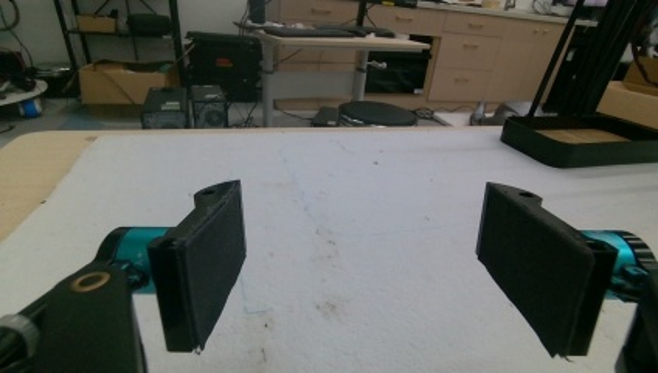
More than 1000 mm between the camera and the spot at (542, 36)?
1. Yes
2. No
1.
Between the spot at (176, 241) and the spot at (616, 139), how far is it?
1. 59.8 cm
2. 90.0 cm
1.
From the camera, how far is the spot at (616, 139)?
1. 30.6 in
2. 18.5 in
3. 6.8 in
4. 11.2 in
2.
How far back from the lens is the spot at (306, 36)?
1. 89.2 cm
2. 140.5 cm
2.
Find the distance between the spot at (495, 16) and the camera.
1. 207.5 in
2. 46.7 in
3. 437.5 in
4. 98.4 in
4.
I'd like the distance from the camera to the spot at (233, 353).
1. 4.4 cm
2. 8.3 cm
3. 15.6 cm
3.
